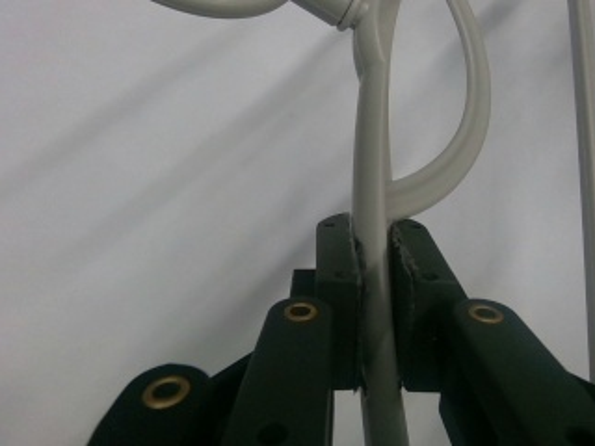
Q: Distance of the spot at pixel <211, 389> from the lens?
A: 0.059 meters.
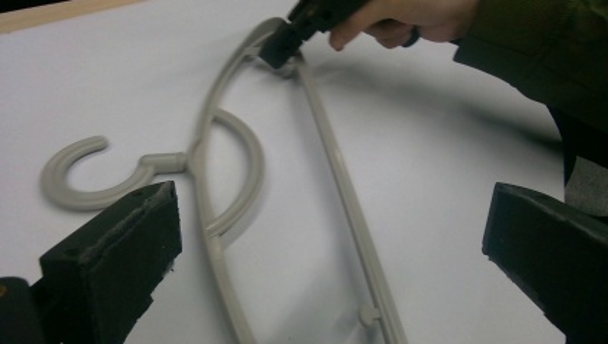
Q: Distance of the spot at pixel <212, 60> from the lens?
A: 0.320 meters.
